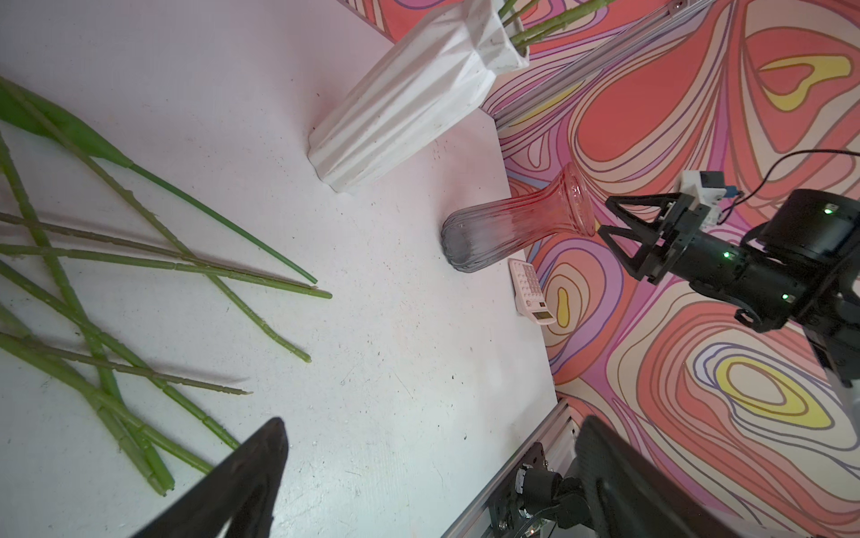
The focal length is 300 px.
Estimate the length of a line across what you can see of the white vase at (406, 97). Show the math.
True span ≈ 23.3 cm
Edges: (317, 173), (500, 20)
Apparent span = √((500 - 317)² + (173 - 20)²) = 239 px
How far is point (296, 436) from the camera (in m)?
0.273
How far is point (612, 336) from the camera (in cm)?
69.9
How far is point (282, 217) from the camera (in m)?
0.309
